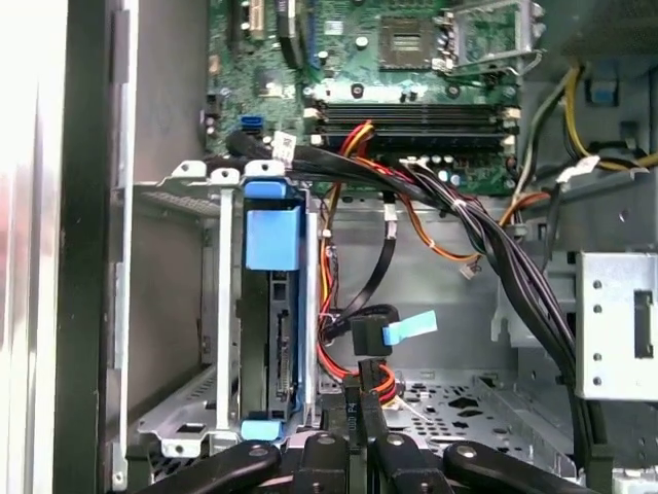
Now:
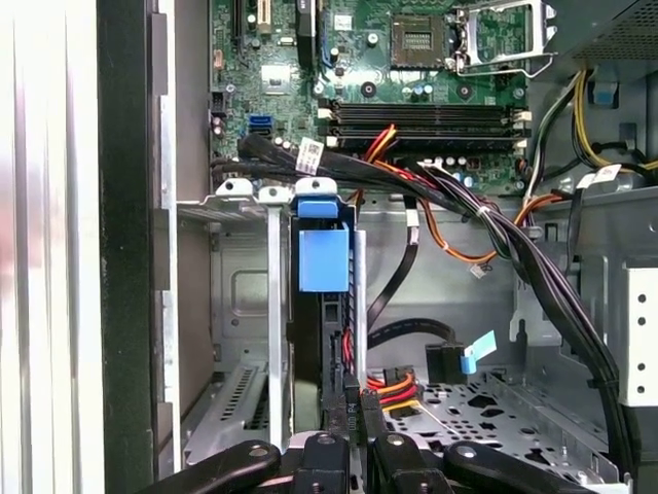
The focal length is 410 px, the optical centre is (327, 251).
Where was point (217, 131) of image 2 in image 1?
[210, 130]
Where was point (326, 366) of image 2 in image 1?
[273, 344]
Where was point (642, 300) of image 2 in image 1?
[597, 286]
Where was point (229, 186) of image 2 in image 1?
[185, 168]
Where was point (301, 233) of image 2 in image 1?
[250, 212]
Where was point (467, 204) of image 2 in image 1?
[442, 198]
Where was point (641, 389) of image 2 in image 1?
[597, 381]
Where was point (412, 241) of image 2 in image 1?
[390, 235]
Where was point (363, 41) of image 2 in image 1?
[353, 45]
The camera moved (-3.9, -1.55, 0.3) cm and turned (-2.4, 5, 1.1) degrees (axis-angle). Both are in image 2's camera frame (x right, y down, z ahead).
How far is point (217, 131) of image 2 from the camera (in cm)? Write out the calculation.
In image 1: (210, 130)
Lens distortion: small
With the camera's turn undone = (210, 130) rotated by (2.4, -5, -1.1) degrees = (166, 110)
Shift in x = 166 - 217 = -51 px
Pixels from centre = 166 - 327 = -161 px
Depth = (focal length × move right - pixels from centre × move ahead) / shift = (410 × (-3.9) - (-161) × 0.3) / (-51) = (-1599 - (-48.3)) / (-51) = -1550.7 / (-51) = 30.4 cm
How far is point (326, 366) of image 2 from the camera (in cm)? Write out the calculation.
In image 1: (273, 344)
Lens distortion: small
With the camera's turn undone = (273, 344) rotated by (2.4, -5, -1.1) degrees = (238, 329)
Shift in x = 238 - 326 = -88 px
Pixels from centre = 238 - 327 = -89 px
Depth = (focal length × move right - pixels from centre × move ahead) / shift = (410 × (-3.9) - (-89) × 0.3) / (-88) = (-1599 - (-26.7)) / (-88) = -1572.3 / (-88) = 17.9 cm
